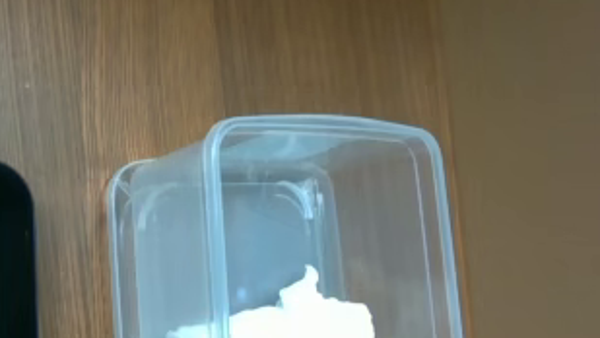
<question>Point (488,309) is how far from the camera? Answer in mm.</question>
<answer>Roughly 599 millimeters.</answer>
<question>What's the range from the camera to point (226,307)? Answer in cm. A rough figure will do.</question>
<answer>It's roughly 30 centimeters from the lens.</answer>
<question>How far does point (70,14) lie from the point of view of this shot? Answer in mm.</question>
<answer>It's about 372 millimeters away.</answer>
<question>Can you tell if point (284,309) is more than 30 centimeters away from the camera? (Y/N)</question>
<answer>Y</answer>
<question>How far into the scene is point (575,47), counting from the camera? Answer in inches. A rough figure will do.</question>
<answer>The depth is 22 inches.</answer>
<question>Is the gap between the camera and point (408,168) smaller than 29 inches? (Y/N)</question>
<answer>Y</answer>
